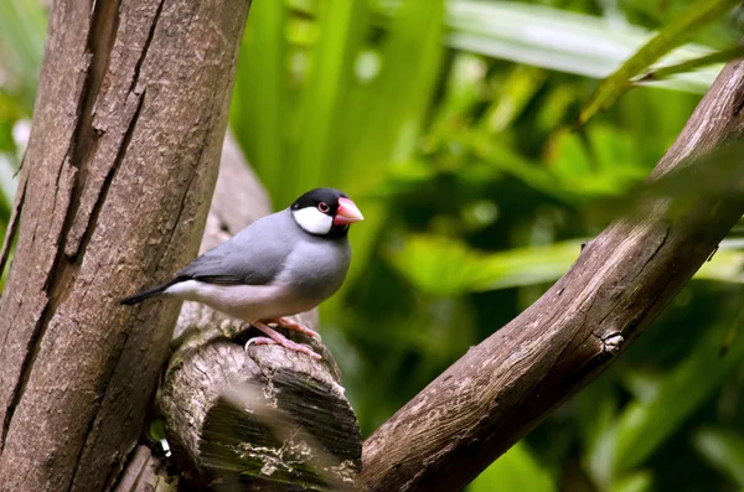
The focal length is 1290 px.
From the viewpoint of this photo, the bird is 0.720 metres away.
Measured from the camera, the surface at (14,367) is 0.676 metres away.
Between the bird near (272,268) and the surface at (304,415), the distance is 0.126 metres.
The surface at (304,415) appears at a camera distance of 0.617 metres.
